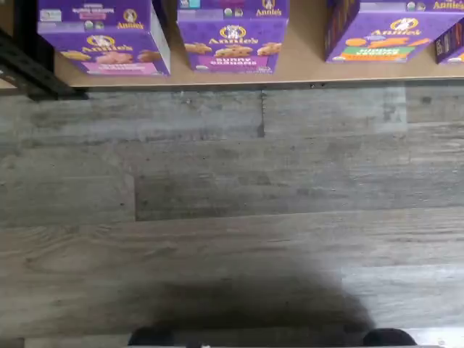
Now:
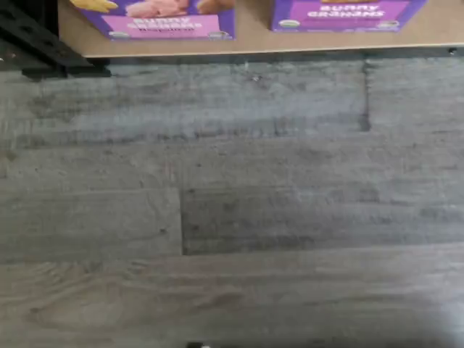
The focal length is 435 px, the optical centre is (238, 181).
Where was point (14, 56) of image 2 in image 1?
[24, 85]
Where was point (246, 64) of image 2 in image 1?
[182, 92]
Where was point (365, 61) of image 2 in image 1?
[261, 92]
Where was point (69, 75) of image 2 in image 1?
[59, 98]
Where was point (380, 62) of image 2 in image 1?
[271, 92]
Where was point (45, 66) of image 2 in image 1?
[43, 92]
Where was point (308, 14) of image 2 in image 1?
[211, 62]
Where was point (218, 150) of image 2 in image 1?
[161, 149]
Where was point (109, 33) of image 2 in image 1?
[87, 72]
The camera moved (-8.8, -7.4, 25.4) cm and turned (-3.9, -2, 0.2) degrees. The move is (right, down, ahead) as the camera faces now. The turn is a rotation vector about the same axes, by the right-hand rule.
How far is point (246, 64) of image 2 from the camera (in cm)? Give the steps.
Same point in image 1: (182, 92)
Lens distortion: small
With the camera's turn undone = (182, 92) rotated by (3.9, 2, -0.2) degrees = (196, 61)
Disparity in x = 196 - 246 = -50 px
Pixels from centre = 196 - 238 = -42 px
Depth = (focal length * move right - pixels from centre * move ahead) / disparity = (435 * (-8.8) - (-42) * 25.4) / (-50) = (-3828 - (-1066.8)) / (-50) = -2761.2 / (-50) = 55.2 cm
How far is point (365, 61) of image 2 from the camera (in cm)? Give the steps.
Same point in image 1: (261, 92)
Lens distortion: small
With the camera's turn undone = (261, 92) rotated by (3.9, 2, -0.2) degrees = (276, 60)
Disparity in x = 276 - 365 = -89 px
Pixels from centre = 276 - 238 = 38 px
Depth = (focal length * move right - pixels from centre * move ahead) / disparity = (435 * (-8.8) - 38 * 25.4) / (-89) = (-3828 - 965.2) / (-89) = -4793.2 / (-89) = 53.9 cm
